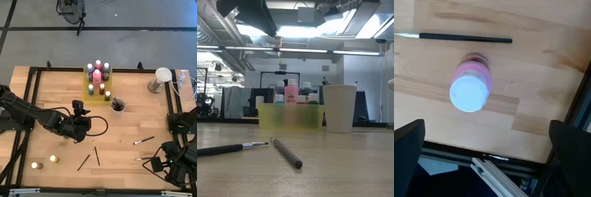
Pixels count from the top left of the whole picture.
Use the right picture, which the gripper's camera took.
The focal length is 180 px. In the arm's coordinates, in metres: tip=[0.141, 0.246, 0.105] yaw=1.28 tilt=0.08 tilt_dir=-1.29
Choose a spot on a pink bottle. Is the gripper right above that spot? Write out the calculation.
Pink bottle: pixel (469, 87)
Spot straight below the gripper: (488, 74)
Offset right in the picture: about -0.014 m
Offset up in the picture: about 0.019 m (measured in the arm's xy plane; from this camera angle, the point appears below the landing spot)
Picture right, in the arm's axes = (cos(yaw), sin(yaw)) = (cos(1.28), sin(1.28)) = (0.287, 0.958)
Picture up, in the arm's axes = (-sin(yaw), cos(yaw)) = (-0.958, 0.287)
Move = offset right * picture right + offset up * picture up = -0.014 * (0.287, 0.958) + 0.019 * (-0.958, 0.287) = (-0.022, -0.008) m
Target = tip + move = (0.141, 0.246) + (-0.022, -0.008) = (0.119, 0.238) m
Length of the move = sqrt((-0.022)^2 + (-0.008)^2) = 0.023 m
Lined up (within 0.02 m)? 0.023 >= 0.02, so no
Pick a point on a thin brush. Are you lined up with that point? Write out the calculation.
Thin brush: pixel (457, 38)
Spot straight below the gripper: (488, 74)
Offset right in the picture: about -0.037 m
Offset up in the picture: about 0.042 m
Picture right, in the arm's axes = (cos(yaw), sin(yaw)) = (cos(1.28), sin(1.28)) = (0.287, 0.958)
Picture up, in the arm's axes = (-sin(yaw), cos(yaw)) = (-0.958, 0.287)
Move = offset right * picture right + offset up * picture up = -0.037 * (0.287, 0.958) + 0.042 * (-0.958, 0.287) = (-0.051, -0.023) m
Target = tip + move = (0.141, 0.246) + (-0.051, -0.023) = (0.090, 0.223) m
Length of the move = sqrt((-0.051)^2 + (-0.023)^2) = 0.056 m
Lined up (within 0.02 m)? 0.056 >= 0.02, so no
